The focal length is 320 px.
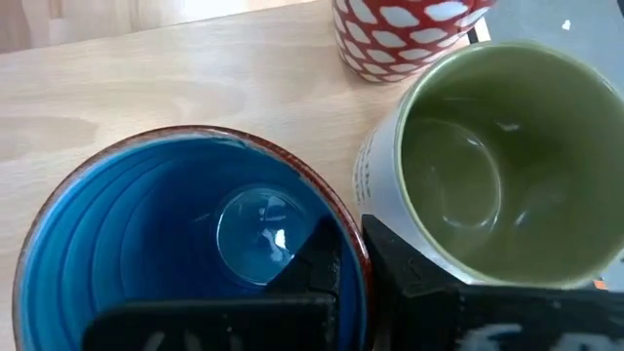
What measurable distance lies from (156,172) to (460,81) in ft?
0.439

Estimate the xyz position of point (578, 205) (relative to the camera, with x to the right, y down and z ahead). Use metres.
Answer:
(0.111, 0.012, 0.134)

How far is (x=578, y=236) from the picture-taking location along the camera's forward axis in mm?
127

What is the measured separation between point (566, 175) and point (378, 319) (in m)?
0.127

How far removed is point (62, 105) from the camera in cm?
20.1

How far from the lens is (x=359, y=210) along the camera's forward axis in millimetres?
191

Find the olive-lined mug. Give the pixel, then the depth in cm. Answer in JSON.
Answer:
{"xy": [492, 157], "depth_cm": 18.9}

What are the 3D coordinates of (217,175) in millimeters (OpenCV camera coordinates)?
(-41, -1, 129)

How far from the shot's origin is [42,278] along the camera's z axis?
0.085 meters

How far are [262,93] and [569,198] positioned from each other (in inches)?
6.94

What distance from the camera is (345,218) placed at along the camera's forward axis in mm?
80

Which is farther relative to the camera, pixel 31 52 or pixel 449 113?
pixel 31 52

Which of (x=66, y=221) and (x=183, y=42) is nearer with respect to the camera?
(x=66, y=221)

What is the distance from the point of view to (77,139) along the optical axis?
0.649 ft

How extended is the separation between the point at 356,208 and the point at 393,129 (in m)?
0.089

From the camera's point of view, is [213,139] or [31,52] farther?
[31,52]

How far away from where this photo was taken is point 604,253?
4.41 inches

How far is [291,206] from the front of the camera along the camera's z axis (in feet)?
0.497
